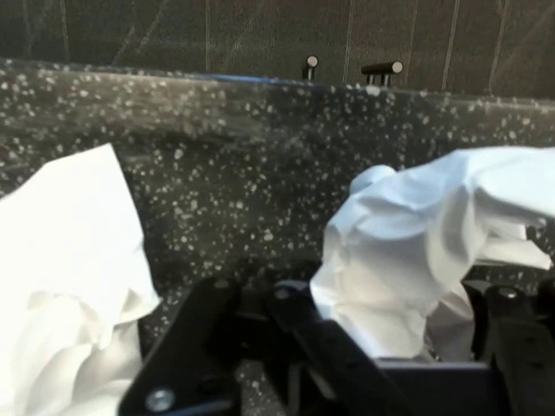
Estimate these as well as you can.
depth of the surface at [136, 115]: 14.5 centimeters
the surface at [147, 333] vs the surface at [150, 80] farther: The surface at [147, 333]
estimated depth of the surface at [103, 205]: 14.0 centimeters
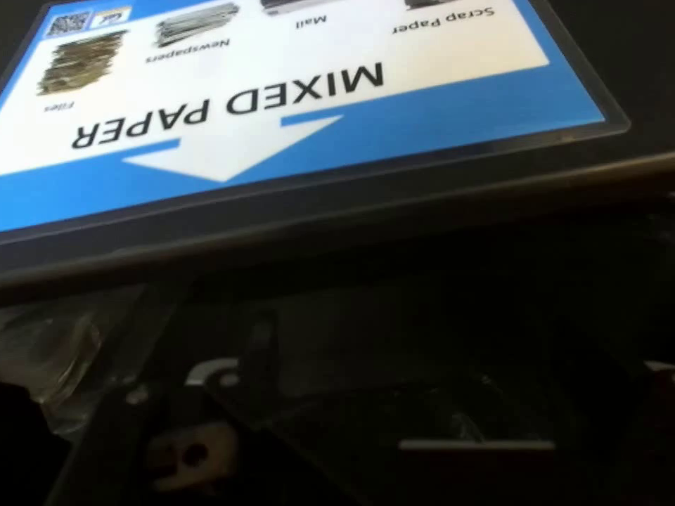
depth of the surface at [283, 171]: 19.4 centimeters
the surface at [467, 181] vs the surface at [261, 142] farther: The surface at [261, 142]
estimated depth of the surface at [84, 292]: 19.8 centimeters
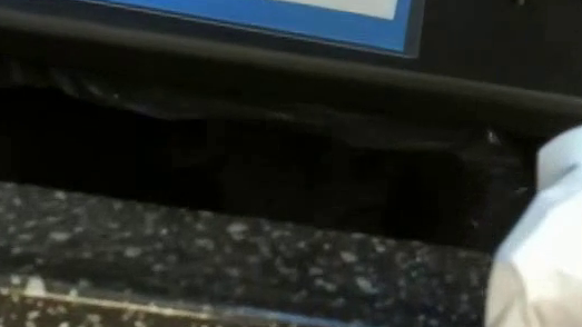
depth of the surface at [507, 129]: 32.2 centimeters
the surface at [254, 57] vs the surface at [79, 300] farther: The surface at [254, 57]
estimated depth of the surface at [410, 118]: 32.8 centimeters
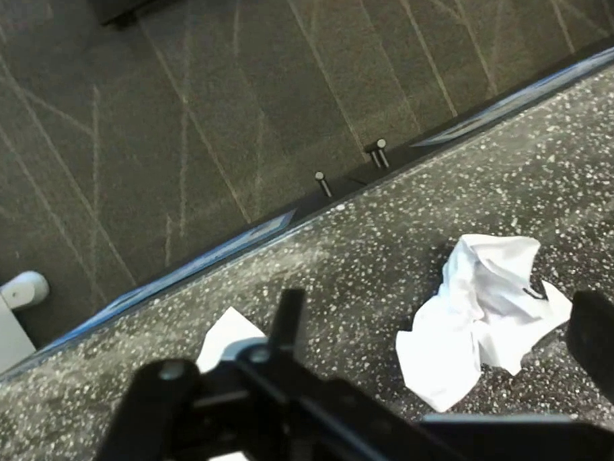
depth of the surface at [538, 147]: 29.2 centimeters
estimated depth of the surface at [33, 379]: 31.7 centimeters
